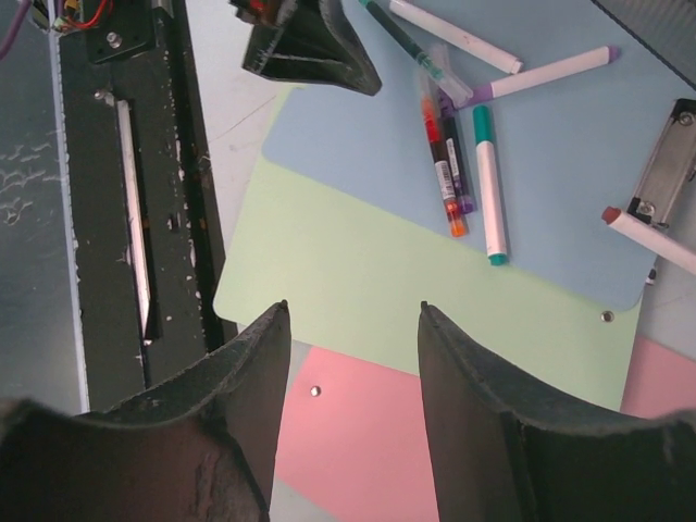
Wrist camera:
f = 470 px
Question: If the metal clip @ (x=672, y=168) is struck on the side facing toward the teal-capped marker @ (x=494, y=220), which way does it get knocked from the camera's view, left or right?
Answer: Right

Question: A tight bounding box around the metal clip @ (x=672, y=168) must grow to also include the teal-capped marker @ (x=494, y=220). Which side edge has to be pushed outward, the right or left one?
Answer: Left

